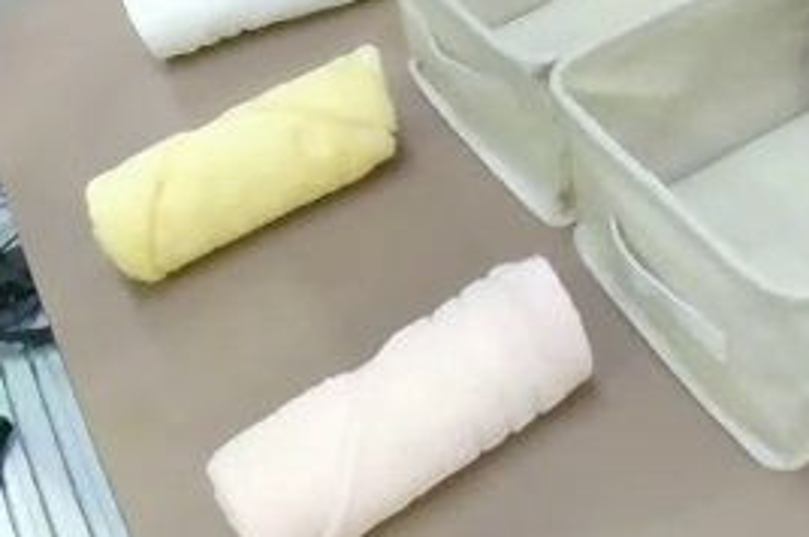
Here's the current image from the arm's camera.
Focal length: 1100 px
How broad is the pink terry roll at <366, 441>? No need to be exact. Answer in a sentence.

The pink terry roll at <366, 441> has a width of 7 centimetres.

